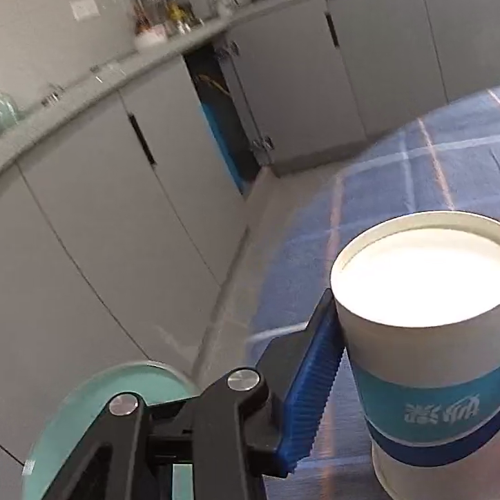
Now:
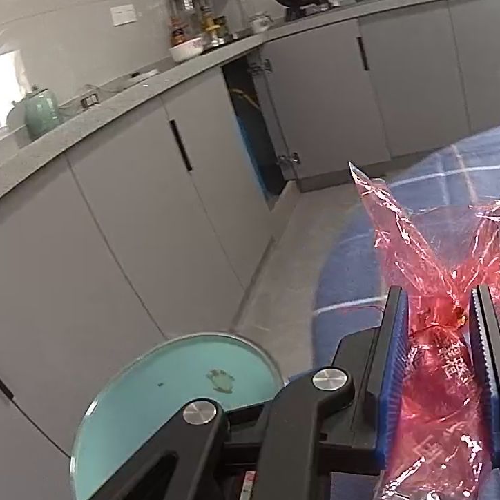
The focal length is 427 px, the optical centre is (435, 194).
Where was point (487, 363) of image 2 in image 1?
on the gripper
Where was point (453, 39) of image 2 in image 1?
[425, 9]
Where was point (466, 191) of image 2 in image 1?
[433, 174]
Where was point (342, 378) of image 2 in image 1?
on the gripper
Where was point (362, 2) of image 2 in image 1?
out of view
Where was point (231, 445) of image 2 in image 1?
on the gripper
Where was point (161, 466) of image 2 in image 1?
on the gripper
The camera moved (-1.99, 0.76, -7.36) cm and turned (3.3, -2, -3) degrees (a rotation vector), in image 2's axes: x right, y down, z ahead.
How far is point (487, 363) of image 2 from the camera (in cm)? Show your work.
Same point in image 1: it moves with the camera, so can't triangulate
Depth ≈ 8.6 cm
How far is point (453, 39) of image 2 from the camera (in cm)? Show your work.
Same point in image 1: (425, 9)
Lens distortion: too large to triangulate
Depth ≈ 171.2 cm
